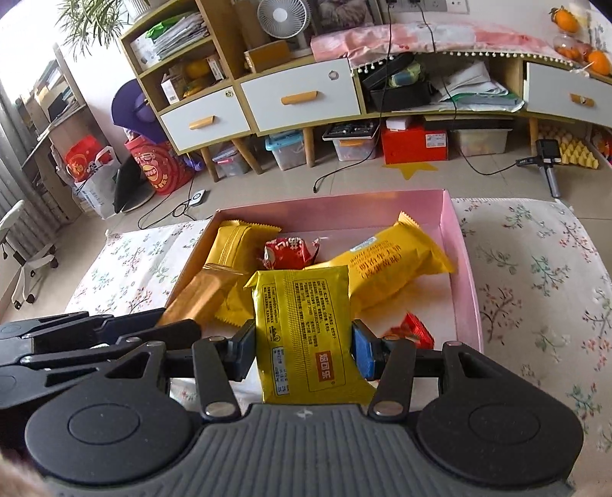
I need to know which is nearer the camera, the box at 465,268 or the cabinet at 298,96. box
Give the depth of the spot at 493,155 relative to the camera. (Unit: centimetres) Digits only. 81.3
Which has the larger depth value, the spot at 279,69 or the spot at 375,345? spot at 279,69
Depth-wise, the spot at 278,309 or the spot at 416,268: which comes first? spot at 278,309
